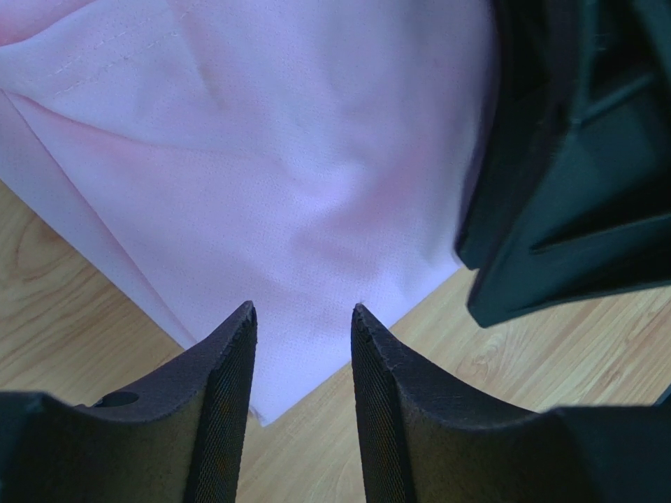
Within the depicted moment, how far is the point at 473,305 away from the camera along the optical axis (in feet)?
0.548

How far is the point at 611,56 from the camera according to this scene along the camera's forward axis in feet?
0.388

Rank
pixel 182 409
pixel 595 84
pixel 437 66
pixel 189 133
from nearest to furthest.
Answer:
pixel 182 409 < pixel 595 84 < pixel 189 133 < pixel 437 66

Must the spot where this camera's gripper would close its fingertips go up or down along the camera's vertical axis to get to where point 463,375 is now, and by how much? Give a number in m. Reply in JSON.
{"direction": "down", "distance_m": 0.051}

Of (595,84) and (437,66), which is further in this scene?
(437,66)

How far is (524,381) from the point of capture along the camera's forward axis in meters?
0.287

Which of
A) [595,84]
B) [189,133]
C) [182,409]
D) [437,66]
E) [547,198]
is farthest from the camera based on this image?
[437,66]

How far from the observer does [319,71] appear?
17.6cm

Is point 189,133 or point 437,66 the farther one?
point 437,66

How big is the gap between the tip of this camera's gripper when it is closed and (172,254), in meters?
0.062

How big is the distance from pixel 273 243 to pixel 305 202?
0.021 metres

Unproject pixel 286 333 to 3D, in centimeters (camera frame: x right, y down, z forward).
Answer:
(-2.1, 3.5, 19.1)

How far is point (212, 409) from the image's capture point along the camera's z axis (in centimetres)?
7.6

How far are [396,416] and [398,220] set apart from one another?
0.421ft

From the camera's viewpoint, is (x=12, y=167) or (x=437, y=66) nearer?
(x=12, y=167)

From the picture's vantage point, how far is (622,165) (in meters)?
0.134

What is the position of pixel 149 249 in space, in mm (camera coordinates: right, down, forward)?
(-72, -1, 172)

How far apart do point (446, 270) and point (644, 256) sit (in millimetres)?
80

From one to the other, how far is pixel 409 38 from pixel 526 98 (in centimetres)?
5.2

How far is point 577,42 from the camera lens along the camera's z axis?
0.367ft

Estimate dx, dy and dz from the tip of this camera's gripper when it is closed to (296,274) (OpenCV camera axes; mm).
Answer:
(-6, -11, 39)

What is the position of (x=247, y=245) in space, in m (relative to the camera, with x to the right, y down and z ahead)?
(-0.036, -0.002, 0.181)

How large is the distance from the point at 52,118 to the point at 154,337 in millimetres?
92

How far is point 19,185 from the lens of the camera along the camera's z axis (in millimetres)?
151

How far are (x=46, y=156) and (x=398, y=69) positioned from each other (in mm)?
138

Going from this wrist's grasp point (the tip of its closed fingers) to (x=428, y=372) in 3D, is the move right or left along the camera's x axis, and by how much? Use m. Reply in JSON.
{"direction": "right", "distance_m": 0.030}

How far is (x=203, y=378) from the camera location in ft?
0.273
